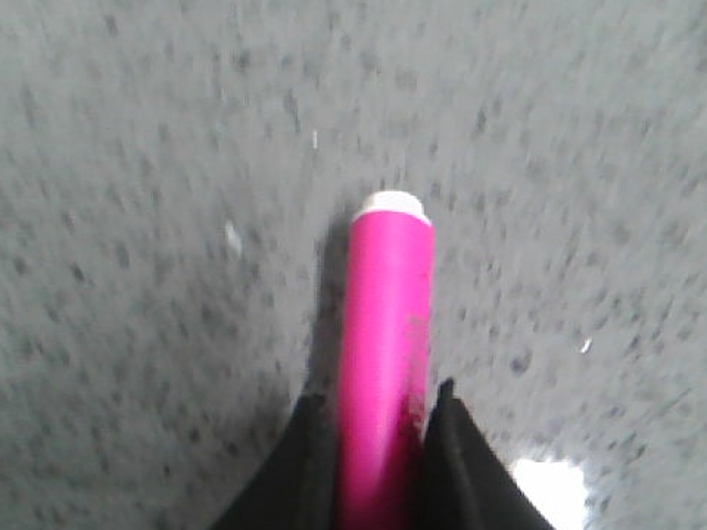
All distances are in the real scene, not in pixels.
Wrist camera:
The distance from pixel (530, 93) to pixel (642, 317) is 0.057 m.
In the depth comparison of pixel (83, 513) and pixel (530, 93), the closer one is pixel (83, 513).
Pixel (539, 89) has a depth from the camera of 0.168 m.
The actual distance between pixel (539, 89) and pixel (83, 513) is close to 0.132 m.
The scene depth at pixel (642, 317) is 0.153 m.
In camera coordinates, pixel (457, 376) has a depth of 0.149 m.
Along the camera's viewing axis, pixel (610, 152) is 0.164 m out.
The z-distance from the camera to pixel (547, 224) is 0.158 m.
